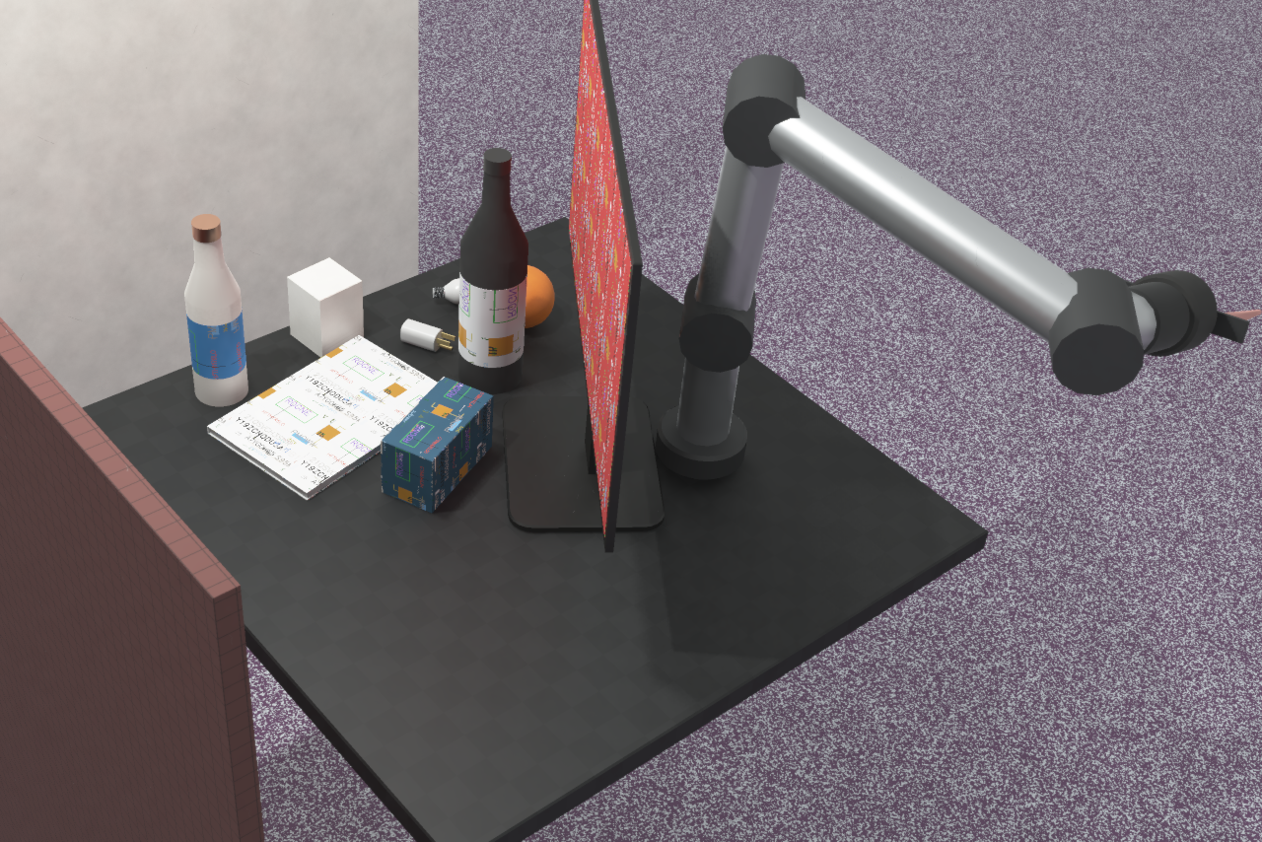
- camera range to the spot at pixel (343,453): 6.2 feet
- camera range to the bottle located at (215,319): 6.1 feet
- camera range to the book located at (324,416): 6.4 feet
- camera range to the box located at (437,444): 6.0 feet
- camera range to the charger located at (425,335): 6.7 feet
- camera range to the spot at pixel (826,645): 5.8 feet
